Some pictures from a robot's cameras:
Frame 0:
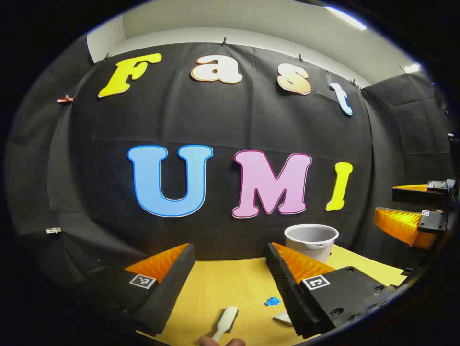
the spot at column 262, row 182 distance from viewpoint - 24.0 in.
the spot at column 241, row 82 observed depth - 21.7 in.
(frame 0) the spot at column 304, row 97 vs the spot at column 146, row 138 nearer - The spot at column 146, row 138.
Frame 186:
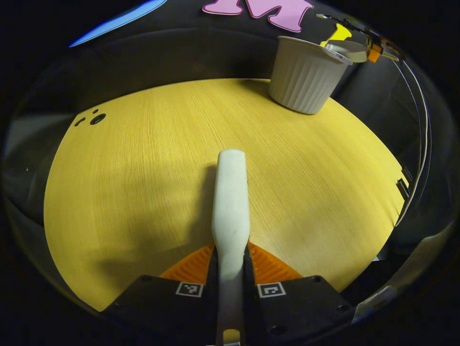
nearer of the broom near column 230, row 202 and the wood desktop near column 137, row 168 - The broom.
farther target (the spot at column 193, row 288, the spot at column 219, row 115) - The spot at column 219, row 115.
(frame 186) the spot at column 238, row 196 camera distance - 5.4 in.
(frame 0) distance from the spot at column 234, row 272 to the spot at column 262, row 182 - 19.1 in.
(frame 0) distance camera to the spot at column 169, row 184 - 21.3 in.
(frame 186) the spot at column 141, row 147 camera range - 8.8 in.
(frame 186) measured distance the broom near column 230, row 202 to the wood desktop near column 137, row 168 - 6.2 in.
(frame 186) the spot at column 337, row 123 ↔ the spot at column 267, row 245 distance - 17.4 in.
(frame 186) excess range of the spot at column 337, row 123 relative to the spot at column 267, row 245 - 7.8 in.
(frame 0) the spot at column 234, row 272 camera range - 22.2 in.
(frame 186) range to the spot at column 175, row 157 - 8.7 in.
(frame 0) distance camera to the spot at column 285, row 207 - 24.8 in.
